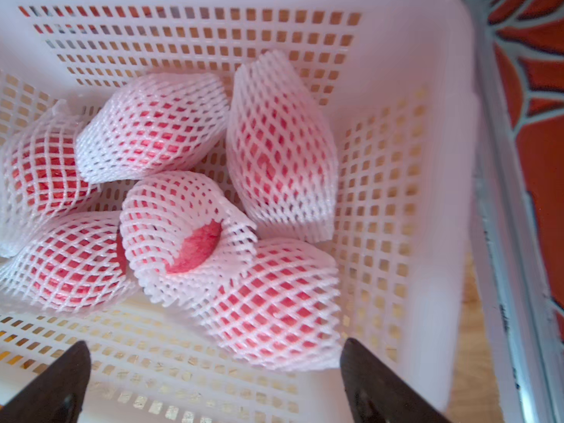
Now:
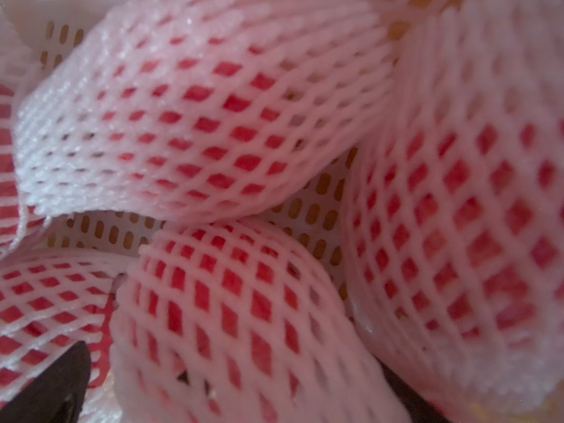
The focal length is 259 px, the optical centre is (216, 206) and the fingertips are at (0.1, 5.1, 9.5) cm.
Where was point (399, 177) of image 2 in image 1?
[241, 142]
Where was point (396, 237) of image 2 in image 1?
[248, 167]
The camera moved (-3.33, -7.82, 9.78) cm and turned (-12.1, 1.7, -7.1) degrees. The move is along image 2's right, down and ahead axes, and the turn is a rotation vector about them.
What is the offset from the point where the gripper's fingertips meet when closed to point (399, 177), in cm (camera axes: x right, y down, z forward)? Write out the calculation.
Same point in image 1: (241, 142)
Lens distortion: small
Corrected for the turn = (241, 142) rotated by (12.1, -1.7, 7.1) degrees = (247, 84)
Shift in x = 247 - 399 = -152 px
Pixels from centre = 247 - 216 = 31 px
Depth = (focal length * move right - pixels from centre * move ahead) / shift = (259 * (-3.33) - 31 * 9.78) / (-152) = (-862.47 - 303.18) / (-152) = -1165.65 / (-152) = 7.7 cm
Right of the camera = (x - centre x) * depth / focal length = (399 - 216) * 7.7 / 259 = 5.4 cm
Down from the camera = (y - centre y) * depth / focal length = (177 - 206) * 7.7 / 259 = -0.9 cm
Offset = (right, down, depth) - fingertips = (5.4, -0.9, 7.7) - (0.1, 5.1, 9.5) = (5.3, -6.0, -1.8) cm
Between the fingers? no
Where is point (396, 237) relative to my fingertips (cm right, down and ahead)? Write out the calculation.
Same point in image 1: (248, 167)
Lens distortion: small
Corrected for the turn = (248, 167) rotated by (12.1, -1.7, 7.1) degrees = (250, 113)
Shift in x = 250 - 396 = -146 px
Pixels from centre = 250 - 216 = 34 px
Depth = (focal length * move right - pixels from centre * move ahead) / shift = (259 * (-3.33) - 34 * 9.78) / (-146) = (-862.47 - 332.52) / (-146) = -1194.99 / (-146) = 8.2 cm
Right of the camera = (x - centre x) * depth / focal length = (396 - 216) * 8.2 / 259 = 5.7 cm
Down from the camera = (y - centre y) * depth / focal length = (237 - 206) * 8.2 / 259 = 1.0 cm
Offset = (right, down, depth) - fingertips = (5.7, 1.0, 8.2) - (0.1, 5.1, 9.5) = (5.6, -4.1, -1.3) cm
Between the fingers? no
